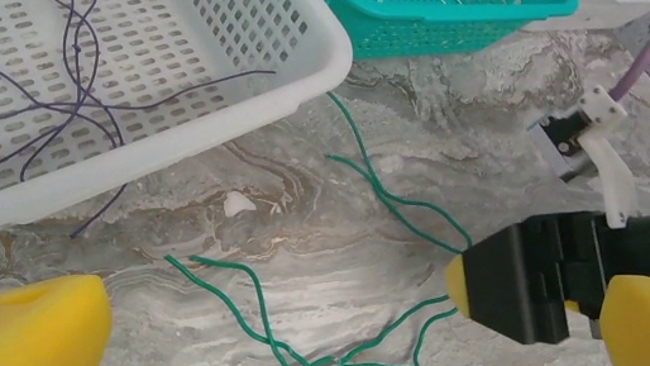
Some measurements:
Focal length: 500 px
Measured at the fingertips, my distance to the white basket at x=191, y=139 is 164 mm.
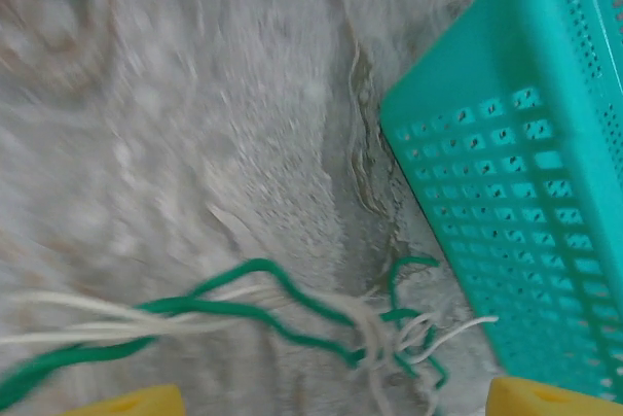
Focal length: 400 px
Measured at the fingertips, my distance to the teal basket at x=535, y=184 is 97 mm.
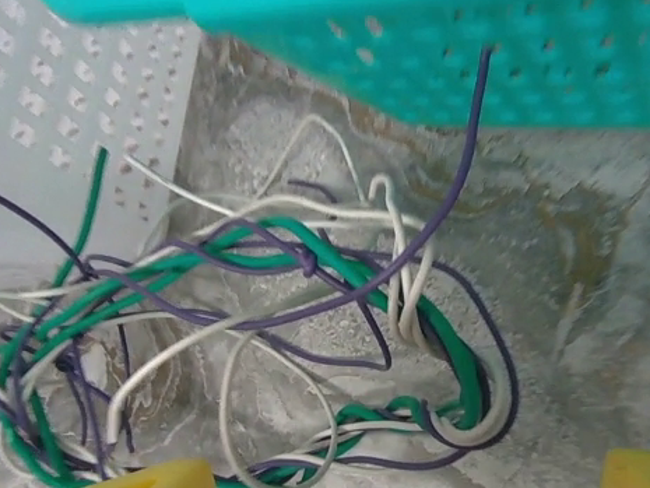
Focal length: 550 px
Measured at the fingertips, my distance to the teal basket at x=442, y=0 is 74 mm.
